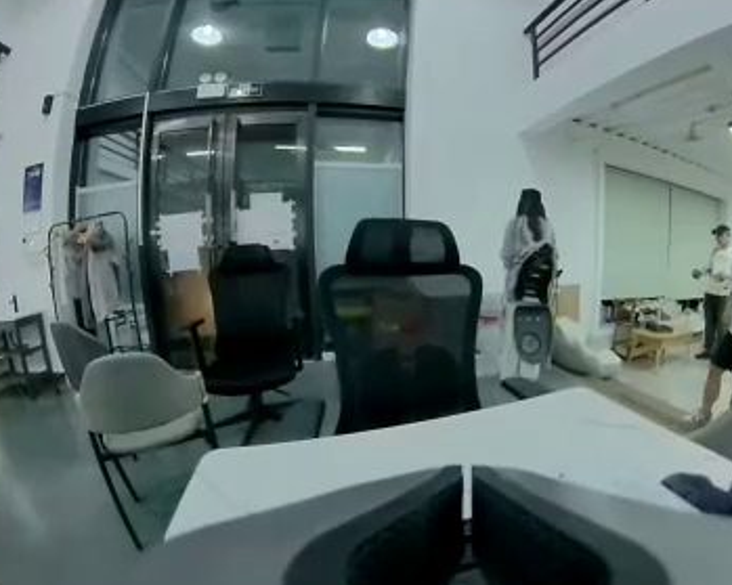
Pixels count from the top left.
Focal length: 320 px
The camera sees the surface at (443, 177) at a depth of 2.82 meters.
Comparing the surface at (240, 284) with the surface at (623, 426), the object at greater depth is the surface at (240, 284).
Looking through the camera, the surface at (663, 500) is about 0.21 meters away.
From where the picture was taken, the surface at (284, 40) is about 2.85 meters away.
The direct distance between the surface at (443, 177) and the surface at (240, 284) works out to 1.96 meters.
